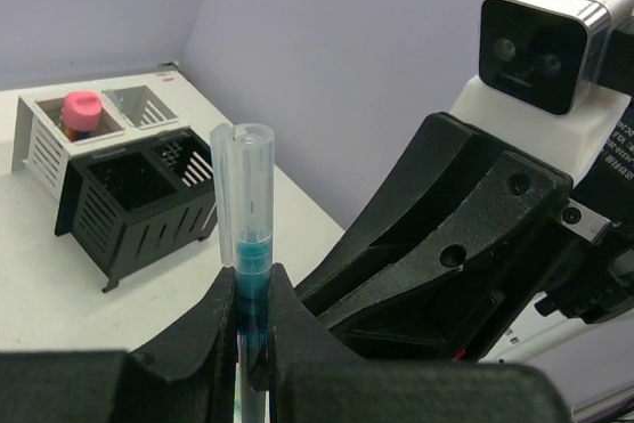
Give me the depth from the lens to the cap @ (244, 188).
approx. 10.7 cm
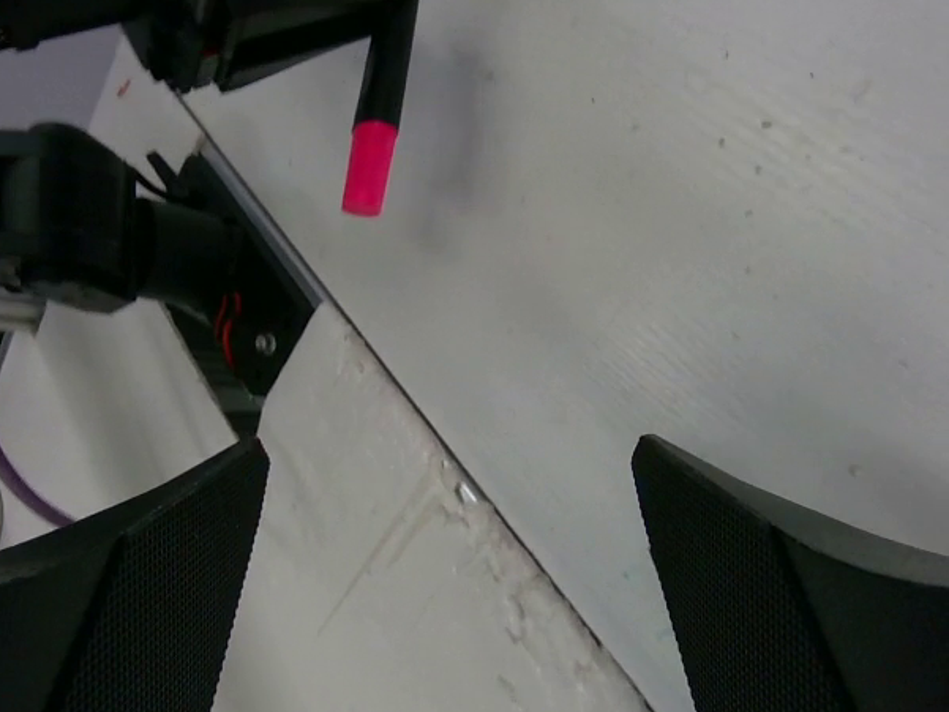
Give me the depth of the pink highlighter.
approx. 23.5 cm
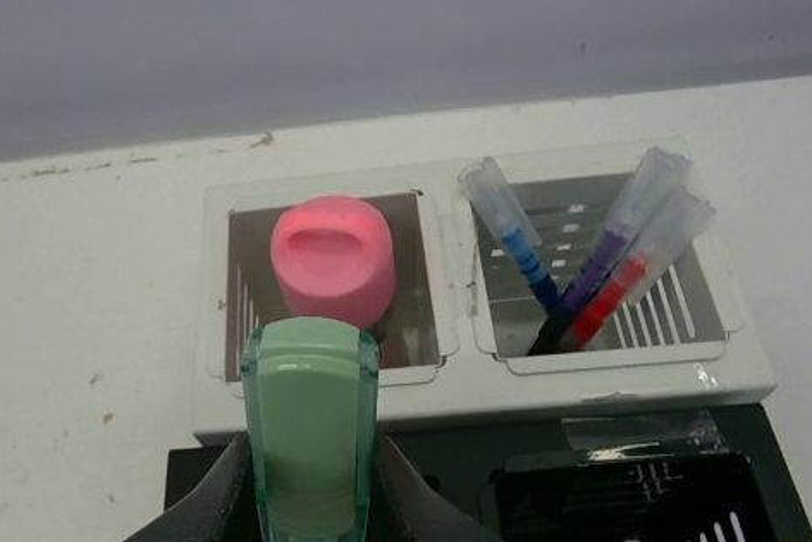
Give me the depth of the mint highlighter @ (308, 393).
approx. 12.0 cm
